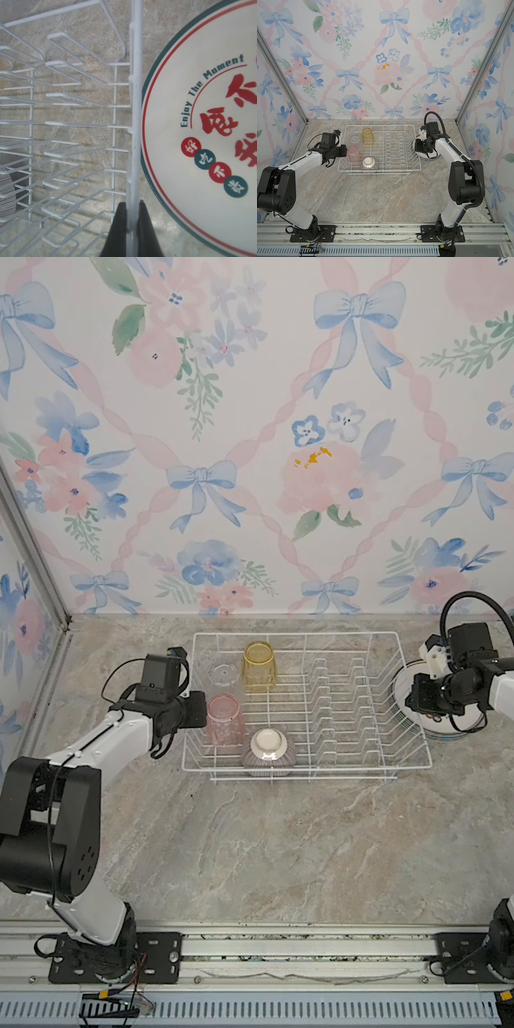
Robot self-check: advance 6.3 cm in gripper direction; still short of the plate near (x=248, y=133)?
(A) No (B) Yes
(A)
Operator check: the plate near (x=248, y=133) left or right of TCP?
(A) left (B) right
(B)
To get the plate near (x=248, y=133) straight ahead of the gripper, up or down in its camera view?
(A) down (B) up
(B)
